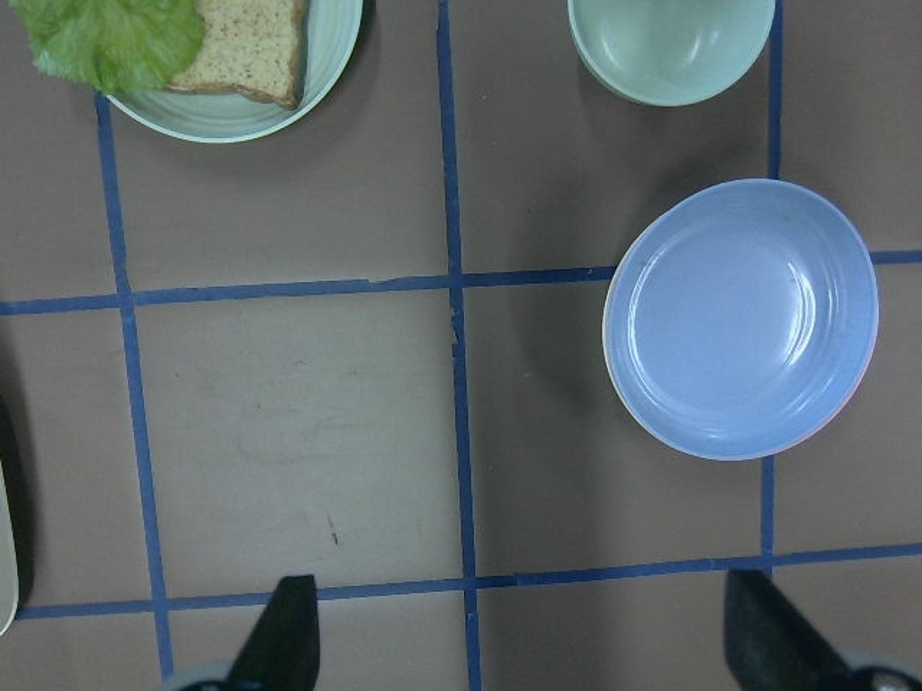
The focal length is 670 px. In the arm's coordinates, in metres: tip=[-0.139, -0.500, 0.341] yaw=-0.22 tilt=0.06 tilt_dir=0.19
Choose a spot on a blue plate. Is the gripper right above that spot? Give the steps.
Blue plate: at (741, 320)
Going straight down, the gripper lands at: (458, 382)
Gap right in the picture ≈ 0.218 m
Gap up in the picture ≈ 0.044 m
Picture right, in the arm's axes = (cos(yaw), sin(yaw)) = (cos(-0.22), sin(-0.22)) = (0.976, -0.218)
Picture up, in the arm's axes = (-sin(yaw), cos(yaw)) = (0.218, 0.976)
Move = gap right × picture right + gap up × picture up = 0.218 × (0.976, -0.218) + 0.044 × (0.218, 0.976) = (0.222, -0.005) m
New position = tip + move = (-0.139, -0.500) + (0.222, -0.005) = (0.083, -0.505) m
Length of the move = √(0.222² + (-0.005)²) = 0.222 m
Lined up (within 0.02 m)? 0.222 ≥ 0.02, so no
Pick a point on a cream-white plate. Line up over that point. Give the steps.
Cream-white plate: at (232, 118)
Going straight down, the gripper lands at: (458, 382)
Gap right in the picture ≈ -0.155 m
Gap up in the picture ≈ 0.195 m
Picture right, in the arm's axes = (cos(yaw), sin(yaw)) = (cos(-0.22), sin(-0.22)) = (0.976, -0.218)
Picture up, in the arm's axes = (-sin(yaw), cos(yaw)) = (0.218, 0.976)
Move = gap right × picture right + gap up × picture up = -0.155 × (0.976, -0.218) + 0.195 × (0.218, 0.976) = (-0.109, 0.224) m
New position = tip + move = (-0.139, -0.500) + (-0.109, 0.224) = (-0.248, -0.276) m
Length of the move = √((-0.109)² + 0.224²) = 0.249 m
Lined up before moving (within 0.02 m)? 0.249 ≥ 0.02, so no
